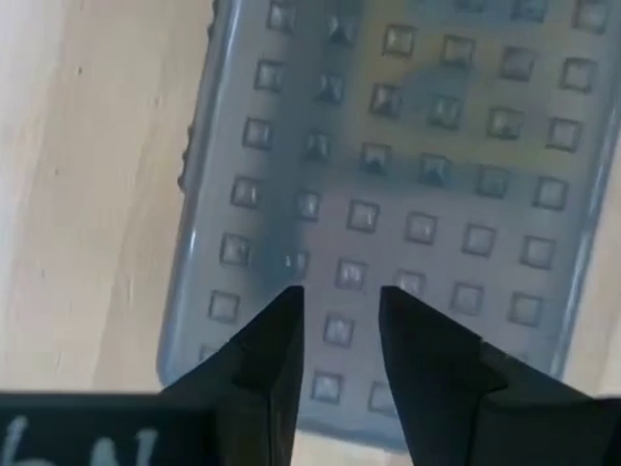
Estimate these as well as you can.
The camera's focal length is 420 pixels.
point (203, 347) / point (197, 86) distance (centimeters) ... 11
point (421, 347) compared to point (167, 97), nearer ... point (421, 347)
measured depth of point (485, 359) (centimeters) ... 7
point (203, 347) depth from viewpoint (centimeters) ... 14
